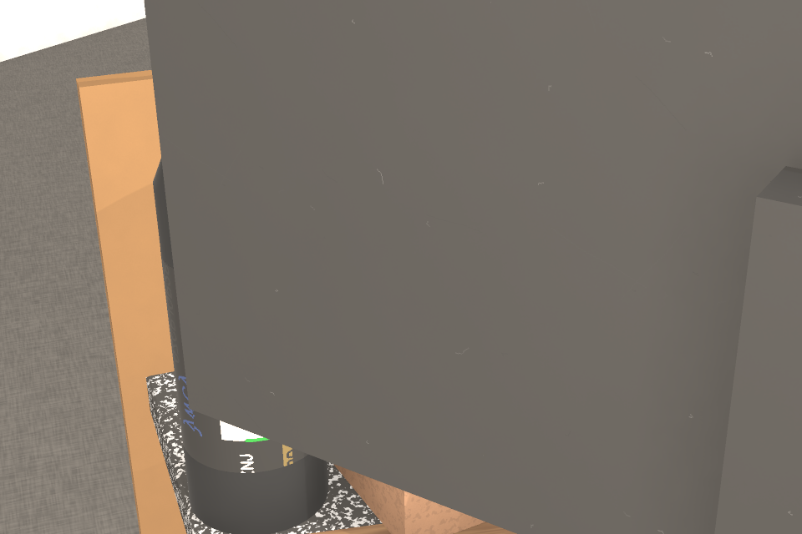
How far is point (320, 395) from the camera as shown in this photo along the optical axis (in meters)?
0.48

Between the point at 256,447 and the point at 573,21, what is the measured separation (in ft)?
1.07

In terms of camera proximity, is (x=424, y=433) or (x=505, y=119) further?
(x=424, y=433)

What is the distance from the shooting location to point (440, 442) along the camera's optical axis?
45.8 cm

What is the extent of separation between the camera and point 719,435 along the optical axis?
0.39 metres

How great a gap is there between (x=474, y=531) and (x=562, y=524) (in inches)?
8.00

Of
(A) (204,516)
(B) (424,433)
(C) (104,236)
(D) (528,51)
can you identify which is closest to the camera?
(D) (528,51)

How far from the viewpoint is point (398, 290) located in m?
0.44

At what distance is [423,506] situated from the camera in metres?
0.62

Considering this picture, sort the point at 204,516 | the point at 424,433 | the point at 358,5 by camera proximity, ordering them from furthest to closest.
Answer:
the point at 204,516 > the point at 424,433 > the point at 358,5

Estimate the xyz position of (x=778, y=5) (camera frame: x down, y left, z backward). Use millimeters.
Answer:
(-70, -100, -326)

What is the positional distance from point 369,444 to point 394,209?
104mm

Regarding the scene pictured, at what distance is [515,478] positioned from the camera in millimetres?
444

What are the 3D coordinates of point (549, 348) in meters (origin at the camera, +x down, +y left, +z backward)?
(0.027, -0.050, -0.413)

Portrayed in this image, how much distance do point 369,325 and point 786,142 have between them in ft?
0.57

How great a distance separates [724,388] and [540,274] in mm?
69

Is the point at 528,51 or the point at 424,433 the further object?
the point at 424,433

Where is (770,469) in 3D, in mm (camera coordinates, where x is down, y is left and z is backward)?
(58, -106, -352)

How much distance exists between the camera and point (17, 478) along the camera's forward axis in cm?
193.0

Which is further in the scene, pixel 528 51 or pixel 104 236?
pixel 104 236

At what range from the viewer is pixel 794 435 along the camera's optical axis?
344 millimetres

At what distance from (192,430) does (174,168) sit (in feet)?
0.62

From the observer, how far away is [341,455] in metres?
0.49
